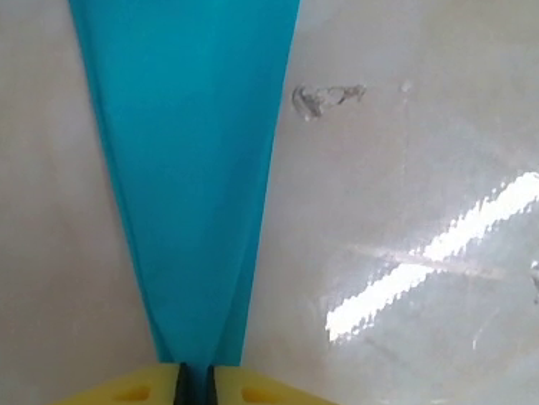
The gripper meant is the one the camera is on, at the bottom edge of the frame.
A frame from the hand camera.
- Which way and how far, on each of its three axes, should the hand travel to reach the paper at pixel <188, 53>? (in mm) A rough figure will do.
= 2 to the left, 50 up, 26 forward
